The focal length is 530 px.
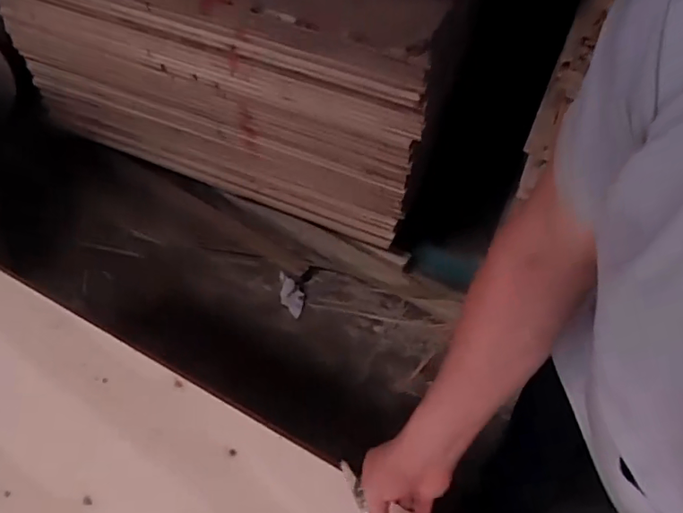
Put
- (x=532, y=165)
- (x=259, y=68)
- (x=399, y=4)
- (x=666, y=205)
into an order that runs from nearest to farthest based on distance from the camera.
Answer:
(x=666, y=205)
(x=399, y=4)
(x=532, y=165)
(x=259, y=68)

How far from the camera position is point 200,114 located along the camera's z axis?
1.543 m

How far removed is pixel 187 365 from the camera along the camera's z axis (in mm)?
1500

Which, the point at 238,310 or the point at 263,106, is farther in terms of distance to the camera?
the point at 238,310

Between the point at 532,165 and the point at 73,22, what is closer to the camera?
the point at 532,165

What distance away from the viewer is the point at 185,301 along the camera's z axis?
1670 mm

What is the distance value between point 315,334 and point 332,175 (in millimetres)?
483

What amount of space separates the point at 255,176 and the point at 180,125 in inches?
10.99

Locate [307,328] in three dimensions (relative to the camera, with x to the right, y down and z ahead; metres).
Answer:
(-0.103, 0.220, 1.606)

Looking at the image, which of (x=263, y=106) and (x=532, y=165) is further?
(x=263, y=106)

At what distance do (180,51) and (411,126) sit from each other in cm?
65.2

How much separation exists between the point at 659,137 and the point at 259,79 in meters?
1.169

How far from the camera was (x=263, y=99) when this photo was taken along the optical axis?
4.434ft

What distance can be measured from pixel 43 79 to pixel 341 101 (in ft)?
3.573

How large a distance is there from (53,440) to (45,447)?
1.2 centimetres

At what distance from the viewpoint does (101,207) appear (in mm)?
1826

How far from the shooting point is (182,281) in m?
1.714

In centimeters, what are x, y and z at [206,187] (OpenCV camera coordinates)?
(-46.5, -23.6, 181.1)

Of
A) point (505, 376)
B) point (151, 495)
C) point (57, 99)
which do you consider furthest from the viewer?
point (57, 99)

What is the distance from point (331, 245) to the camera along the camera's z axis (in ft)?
5.590

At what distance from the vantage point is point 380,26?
3.424 feet

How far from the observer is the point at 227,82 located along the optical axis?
1.382 metres

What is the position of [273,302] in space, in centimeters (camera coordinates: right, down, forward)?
(-21.2, 14.5, 164.6)
